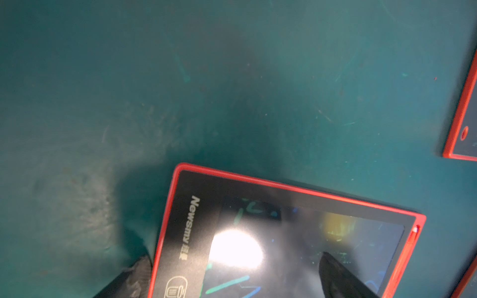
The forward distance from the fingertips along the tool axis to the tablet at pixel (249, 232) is 1.1cm.
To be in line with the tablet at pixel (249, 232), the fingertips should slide 0.8cm to the right.
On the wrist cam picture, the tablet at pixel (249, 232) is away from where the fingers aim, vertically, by 0.4cm up.
